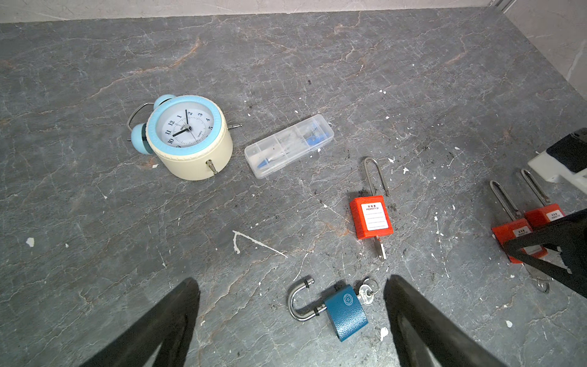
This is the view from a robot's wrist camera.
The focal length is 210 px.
Starting at the blue padlock located at <346, 311> in the picture, which horizontal direction leads toward the alarm clock located at <190, 136>, right or left? Left
If the alarm clock located at <190, 136> and the blue padlock located at <346, 311> swapped places, would the alarm clock located at <190, 136> end up farther left in the picture? No
